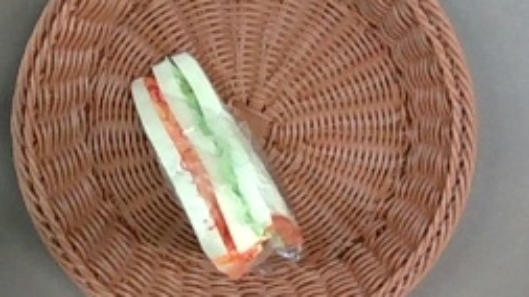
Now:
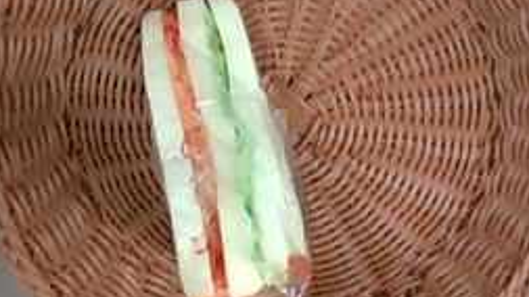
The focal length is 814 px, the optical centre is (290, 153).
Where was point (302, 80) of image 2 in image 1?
[255, 98]
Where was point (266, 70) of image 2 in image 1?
[228, 98]
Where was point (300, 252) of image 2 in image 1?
[281, 213]
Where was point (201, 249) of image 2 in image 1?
[212, 227]
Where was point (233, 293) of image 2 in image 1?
[240, 250]
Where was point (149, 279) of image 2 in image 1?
[186, 275]
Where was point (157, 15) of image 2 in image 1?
[141, 81]
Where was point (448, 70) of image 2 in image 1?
[357, 62]
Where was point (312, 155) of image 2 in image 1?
[278, 150]
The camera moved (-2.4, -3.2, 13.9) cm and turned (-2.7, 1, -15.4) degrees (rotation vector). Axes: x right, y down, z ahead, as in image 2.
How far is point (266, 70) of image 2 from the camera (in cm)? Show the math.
Same point in image 1: (228, 98)
Lens distortion: small
With the camera's turn undone = (228, 98) rotated by (2.7, -1, 15.4) degrees = (236, 43)
Parallax in x = 236 - 266 = -30 px
Pixels from centre = 236 - 290 = -54 px
Depth = (focal length · move right - pixels from centre · move ahead) / parallax = (814 · (-2.4) - (-54) · 13.9) / (-30) = (-1953.6 - (-750.6)) / (-30) = -1203 / (-30) = 40.1 cm
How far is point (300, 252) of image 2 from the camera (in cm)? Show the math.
Same point in image 1: (281, 213)
Lens distortion: small
With the camera's turn undone = (281, 213) rotated by (2.7, -1, 15.4) degrees = (257, 169)
Parallax in y = 169 - 252 = -83 px
Pixels from centre = 169 - 153 = 16 px
Depth = (focal length · move down - pixels from centre · move ahead) / parallax = (814 · (-3.2) - 16 · 13.9) / (-83) = (-2604.8 - 222.4) / (-83) = -2827.2 / (-83) = 34.1 cm
